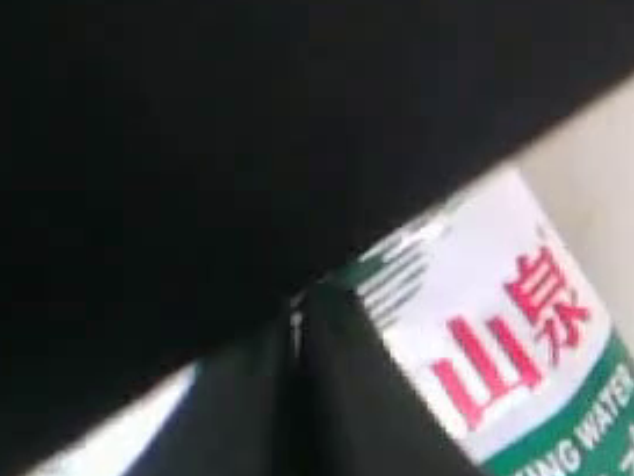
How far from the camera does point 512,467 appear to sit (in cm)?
13.8

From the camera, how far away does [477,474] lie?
0.087m

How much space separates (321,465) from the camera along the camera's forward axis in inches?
3.57

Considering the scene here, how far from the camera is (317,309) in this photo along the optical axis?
11.4 centimetres

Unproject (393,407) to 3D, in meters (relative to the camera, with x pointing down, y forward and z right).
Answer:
(0.013, 0.095, 0.006)

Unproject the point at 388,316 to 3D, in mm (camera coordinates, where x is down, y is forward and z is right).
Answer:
(9, 133, 8)

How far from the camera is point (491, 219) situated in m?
0.139

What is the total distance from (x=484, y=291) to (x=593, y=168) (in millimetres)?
41

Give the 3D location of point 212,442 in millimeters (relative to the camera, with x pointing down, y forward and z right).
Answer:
(15, 89, -8)

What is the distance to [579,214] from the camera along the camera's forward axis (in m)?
0.170

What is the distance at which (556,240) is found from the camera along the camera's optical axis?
150 mm

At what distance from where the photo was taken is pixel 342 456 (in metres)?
0.088

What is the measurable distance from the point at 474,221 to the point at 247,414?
54mm

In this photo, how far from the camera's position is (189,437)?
0.294 feet
